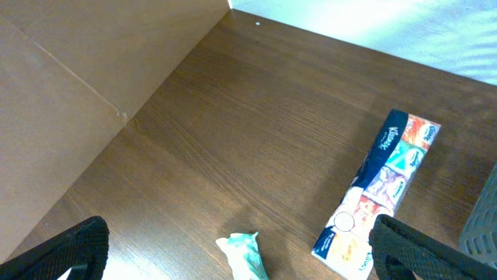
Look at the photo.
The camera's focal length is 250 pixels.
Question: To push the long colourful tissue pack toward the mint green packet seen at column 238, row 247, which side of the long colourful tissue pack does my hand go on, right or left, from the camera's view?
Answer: right

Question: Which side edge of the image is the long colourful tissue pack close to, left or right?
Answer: right

